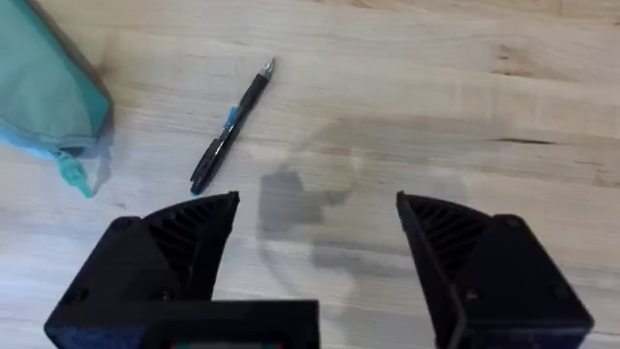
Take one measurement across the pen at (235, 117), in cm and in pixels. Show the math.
Physical size ≈ 14.3 cm
Endpoints: (192, 194), (268, 61)
Size in the image = √((268 - 192)² + (194 - 61)²) = 153 px
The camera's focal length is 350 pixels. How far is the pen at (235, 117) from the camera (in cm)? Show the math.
Depth = focal length · physical size / size in the image = 350 · 14.3 / 153 = 32.7 cm
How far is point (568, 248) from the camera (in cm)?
33.3
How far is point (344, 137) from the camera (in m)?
0.333
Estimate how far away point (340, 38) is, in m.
0.327
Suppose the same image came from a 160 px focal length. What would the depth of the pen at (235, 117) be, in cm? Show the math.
Depth = focal length · physical size / size in the image = 160 · 14.3 / 153 = 15.0 cm
